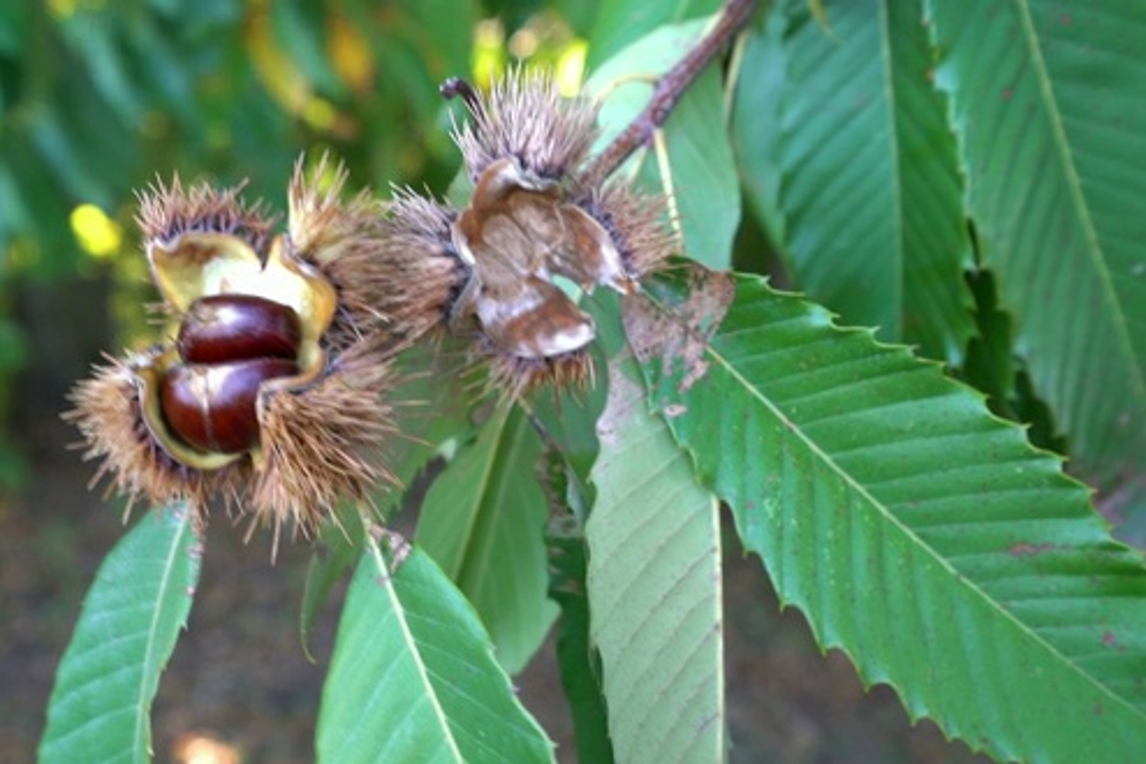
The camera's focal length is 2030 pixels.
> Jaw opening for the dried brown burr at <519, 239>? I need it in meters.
Around 0.055 m, I'd say.
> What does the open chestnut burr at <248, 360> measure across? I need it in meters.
I'd put it at 0.065 m.
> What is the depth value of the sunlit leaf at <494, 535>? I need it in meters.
About 0.426 m.
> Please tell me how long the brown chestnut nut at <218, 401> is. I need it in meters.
Roughly 0.025 m.
